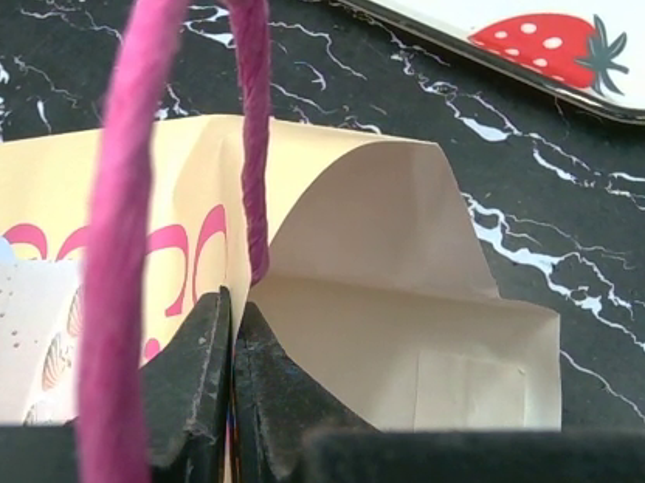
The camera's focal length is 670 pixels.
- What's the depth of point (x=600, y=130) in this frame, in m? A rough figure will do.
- 0.38 meters
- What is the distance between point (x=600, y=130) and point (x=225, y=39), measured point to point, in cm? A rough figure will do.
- 23 centimeters
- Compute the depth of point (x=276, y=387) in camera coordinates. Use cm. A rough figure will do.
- 9 centimeters
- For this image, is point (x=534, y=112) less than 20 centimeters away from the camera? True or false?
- false
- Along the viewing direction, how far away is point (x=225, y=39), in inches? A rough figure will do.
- 17 inches
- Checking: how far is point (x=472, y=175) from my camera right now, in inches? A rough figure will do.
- 15 inches
